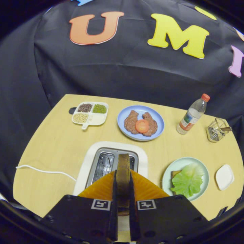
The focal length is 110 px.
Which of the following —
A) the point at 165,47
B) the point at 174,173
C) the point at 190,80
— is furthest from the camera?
the point at 190,80

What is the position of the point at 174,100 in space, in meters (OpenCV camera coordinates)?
(0.361, -0.176, 0.681)

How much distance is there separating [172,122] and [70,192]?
54.7 centimetres

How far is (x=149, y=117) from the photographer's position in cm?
48.8

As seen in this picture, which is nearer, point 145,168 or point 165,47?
point 145,168

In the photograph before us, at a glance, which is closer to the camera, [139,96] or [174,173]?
[174,173]

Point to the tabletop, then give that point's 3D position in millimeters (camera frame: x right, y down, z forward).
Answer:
(54, 145), at (-264, 104, 354)

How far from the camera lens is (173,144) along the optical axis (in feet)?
1.345

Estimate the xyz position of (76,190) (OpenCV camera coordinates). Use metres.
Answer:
(-0.077, 0.131, 0.134)

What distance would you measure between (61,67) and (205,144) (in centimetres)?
97.0

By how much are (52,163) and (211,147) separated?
708 mm

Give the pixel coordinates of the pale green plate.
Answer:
(175, 166)

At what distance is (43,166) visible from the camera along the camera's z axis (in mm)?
278

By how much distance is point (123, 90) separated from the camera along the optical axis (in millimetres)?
676

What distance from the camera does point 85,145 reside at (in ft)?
1.228

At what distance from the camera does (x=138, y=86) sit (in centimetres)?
64.9

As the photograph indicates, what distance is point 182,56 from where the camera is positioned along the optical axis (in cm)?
45.1

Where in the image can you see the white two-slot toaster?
(111,162)

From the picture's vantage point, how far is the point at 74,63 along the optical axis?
20.76 inches

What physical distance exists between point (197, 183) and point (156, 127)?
0.316 m
